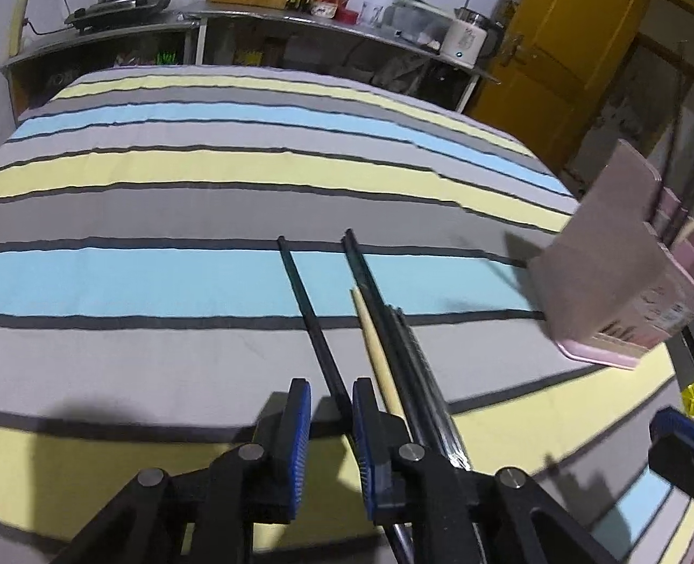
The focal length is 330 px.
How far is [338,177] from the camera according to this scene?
0.820 feet

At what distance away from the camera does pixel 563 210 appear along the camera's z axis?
39.0cm

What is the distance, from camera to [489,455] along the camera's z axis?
141 mm

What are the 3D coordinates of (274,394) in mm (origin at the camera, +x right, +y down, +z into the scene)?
(-31, 48, 134)

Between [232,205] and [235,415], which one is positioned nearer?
[235,415]

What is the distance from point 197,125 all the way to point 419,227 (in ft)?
0.697

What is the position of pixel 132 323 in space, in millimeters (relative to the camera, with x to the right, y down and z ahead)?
(-101, 18, 131)

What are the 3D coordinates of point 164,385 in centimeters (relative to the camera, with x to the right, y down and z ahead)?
(-7.8, 4.3, 12.0)

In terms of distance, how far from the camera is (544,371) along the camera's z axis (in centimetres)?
18.7

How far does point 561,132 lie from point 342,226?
6.541ft

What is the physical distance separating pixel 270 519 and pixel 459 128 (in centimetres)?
52.0

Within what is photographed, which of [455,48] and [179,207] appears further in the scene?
[455,48]

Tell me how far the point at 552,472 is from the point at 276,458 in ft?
0.557

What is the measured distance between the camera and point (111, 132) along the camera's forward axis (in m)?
0.219

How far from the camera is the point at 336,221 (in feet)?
0.706

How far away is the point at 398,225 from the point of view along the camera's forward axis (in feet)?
0.762

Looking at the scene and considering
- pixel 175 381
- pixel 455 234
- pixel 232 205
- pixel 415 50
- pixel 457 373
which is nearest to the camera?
pixel 175 381

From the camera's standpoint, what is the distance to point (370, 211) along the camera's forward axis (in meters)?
0.233

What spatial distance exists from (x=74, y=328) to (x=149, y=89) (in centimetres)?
31.8

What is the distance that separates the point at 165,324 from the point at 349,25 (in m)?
1.350

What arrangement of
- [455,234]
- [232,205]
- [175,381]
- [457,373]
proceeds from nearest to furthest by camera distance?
[175,381] < [457,373] < [232,205] < [455,234]

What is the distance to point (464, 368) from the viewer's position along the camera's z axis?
0.170 metres

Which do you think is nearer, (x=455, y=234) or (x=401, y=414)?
(x=401, y=414)
